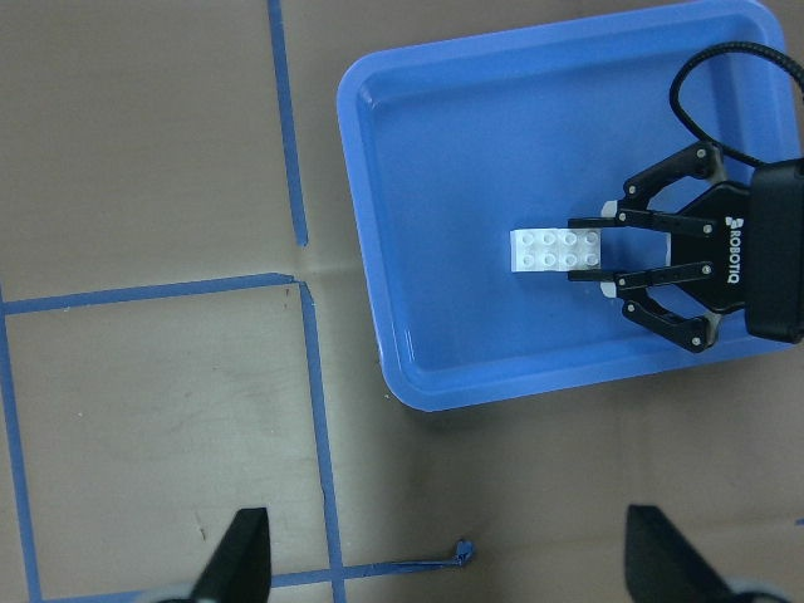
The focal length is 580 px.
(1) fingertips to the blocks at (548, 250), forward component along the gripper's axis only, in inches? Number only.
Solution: 11
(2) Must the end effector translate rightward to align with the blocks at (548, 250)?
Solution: yes
